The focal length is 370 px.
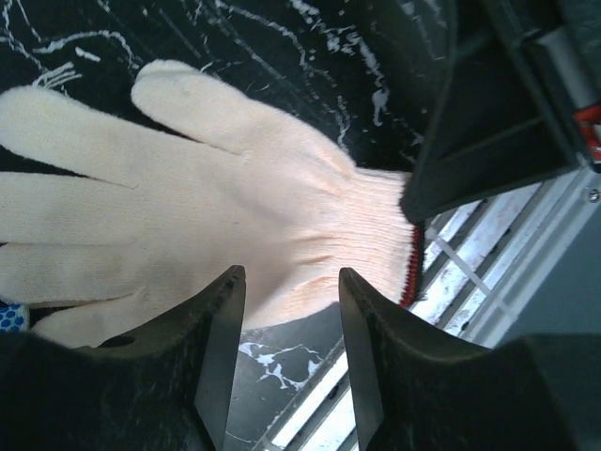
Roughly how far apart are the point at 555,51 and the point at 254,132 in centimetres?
12.2

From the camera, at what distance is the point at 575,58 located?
0.12 metres

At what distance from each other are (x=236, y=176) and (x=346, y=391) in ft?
0.48

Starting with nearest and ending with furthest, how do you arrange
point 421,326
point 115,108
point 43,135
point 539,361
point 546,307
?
point 539,361
point 421,326
point 43,135
point 115,108
point 546,307

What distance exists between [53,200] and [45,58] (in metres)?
0.07

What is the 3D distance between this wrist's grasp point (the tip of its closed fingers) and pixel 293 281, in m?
0.04

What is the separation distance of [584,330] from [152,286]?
1.005ft

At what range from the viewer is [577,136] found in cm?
13.2

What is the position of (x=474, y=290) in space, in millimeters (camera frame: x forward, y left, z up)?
(246, -122, -42)

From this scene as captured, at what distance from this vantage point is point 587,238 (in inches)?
10.51

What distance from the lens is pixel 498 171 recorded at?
0.16 metres

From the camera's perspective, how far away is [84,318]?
166 mm

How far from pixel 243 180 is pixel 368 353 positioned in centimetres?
11.3

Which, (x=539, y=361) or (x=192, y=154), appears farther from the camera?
(x=192, y=154)

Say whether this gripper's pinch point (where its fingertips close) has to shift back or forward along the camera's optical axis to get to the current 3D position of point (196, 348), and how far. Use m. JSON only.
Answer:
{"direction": "back", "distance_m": 0.072}

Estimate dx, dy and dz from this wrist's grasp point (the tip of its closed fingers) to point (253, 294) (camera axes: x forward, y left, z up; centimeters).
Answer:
(3.7, 2.0, -1.5)

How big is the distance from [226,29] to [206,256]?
0.384 ft

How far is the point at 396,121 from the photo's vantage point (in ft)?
0.72

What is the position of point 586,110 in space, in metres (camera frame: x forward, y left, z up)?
(0.126, -0.101, 0.041)

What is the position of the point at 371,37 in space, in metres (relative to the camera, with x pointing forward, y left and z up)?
(0.211, -0.045, 0.110)

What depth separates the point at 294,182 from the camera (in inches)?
7.27

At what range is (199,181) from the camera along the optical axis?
6.85 inches

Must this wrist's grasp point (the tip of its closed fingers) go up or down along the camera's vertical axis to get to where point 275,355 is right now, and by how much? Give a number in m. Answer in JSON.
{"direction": "down", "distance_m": 0.054}

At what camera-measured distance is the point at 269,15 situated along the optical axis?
194mm

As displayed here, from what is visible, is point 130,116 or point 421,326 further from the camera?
point 130,116

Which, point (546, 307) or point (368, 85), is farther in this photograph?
point (546, 307)

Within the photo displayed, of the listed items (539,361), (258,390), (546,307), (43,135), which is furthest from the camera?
(546,307)
